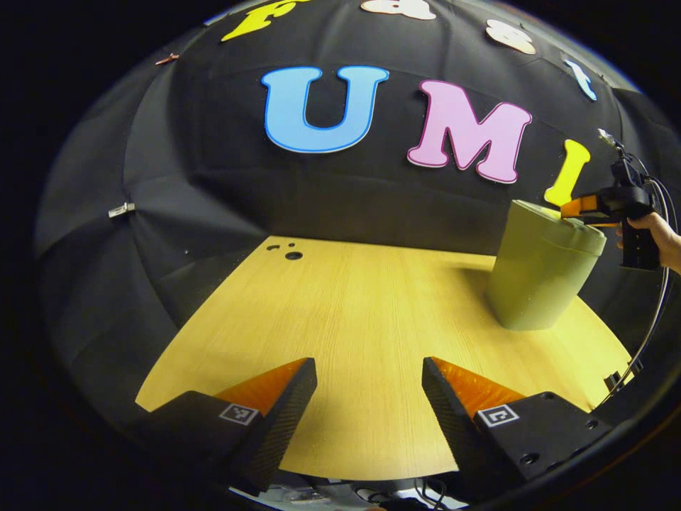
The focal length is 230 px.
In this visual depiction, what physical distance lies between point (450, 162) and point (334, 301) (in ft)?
1.685

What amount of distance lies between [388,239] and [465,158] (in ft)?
1.222

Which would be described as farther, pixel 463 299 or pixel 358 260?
pixel 358 260

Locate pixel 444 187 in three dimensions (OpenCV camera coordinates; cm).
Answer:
(29.1, -22.4, 57.3)

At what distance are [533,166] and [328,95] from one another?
0.629m

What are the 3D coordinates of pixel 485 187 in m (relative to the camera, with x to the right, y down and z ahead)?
(0.419, -0.236, 0.541)

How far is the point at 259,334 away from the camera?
0.384 meters

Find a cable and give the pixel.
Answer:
(657, 312)

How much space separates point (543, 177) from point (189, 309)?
1.311 metres

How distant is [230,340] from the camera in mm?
362

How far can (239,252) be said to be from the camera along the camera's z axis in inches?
30.00

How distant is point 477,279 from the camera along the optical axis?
0.581m

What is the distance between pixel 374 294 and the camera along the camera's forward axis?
517 mm

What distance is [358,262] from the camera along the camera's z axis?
0.662m

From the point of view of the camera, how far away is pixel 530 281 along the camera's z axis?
0.319 m

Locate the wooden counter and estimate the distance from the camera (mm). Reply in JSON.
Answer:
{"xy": [351, 327], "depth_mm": 417}

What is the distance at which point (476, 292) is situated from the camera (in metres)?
0.524

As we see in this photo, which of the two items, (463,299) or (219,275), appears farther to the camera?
(219,275)

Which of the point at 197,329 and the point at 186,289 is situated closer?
the point at 197,329
